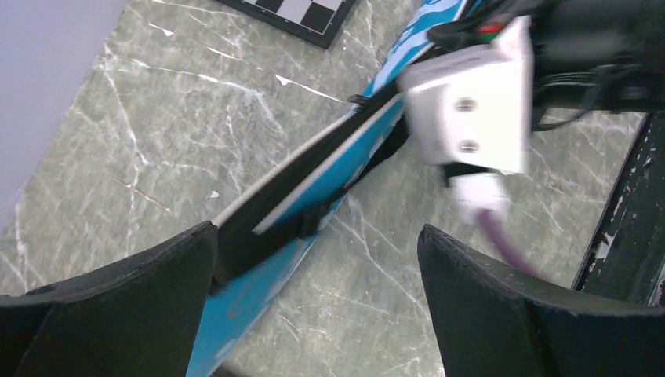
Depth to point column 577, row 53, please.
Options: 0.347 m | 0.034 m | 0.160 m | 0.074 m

0.160 m

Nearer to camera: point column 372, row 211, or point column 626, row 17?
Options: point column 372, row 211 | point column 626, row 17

point column 626, row 17

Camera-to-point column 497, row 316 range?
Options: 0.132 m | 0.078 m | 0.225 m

0.078 m

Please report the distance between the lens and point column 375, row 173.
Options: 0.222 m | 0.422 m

0.422 m

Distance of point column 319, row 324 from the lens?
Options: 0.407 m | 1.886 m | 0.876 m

0.407 m

